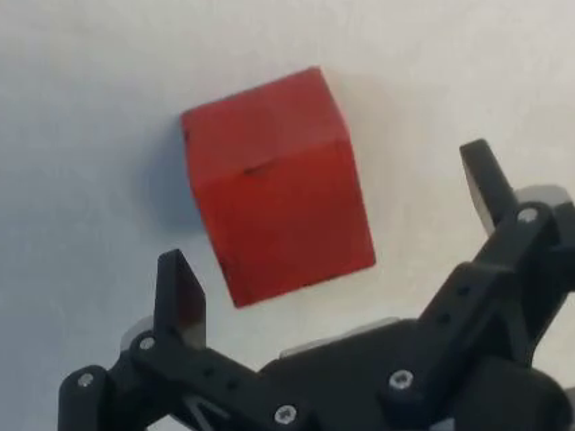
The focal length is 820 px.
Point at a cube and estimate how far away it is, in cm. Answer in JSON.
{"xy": [276, 181], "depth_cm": 23.9}
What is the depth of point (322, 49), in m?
0.267
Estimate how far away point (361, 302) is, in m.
0.336
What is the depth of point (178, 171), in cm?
29.0
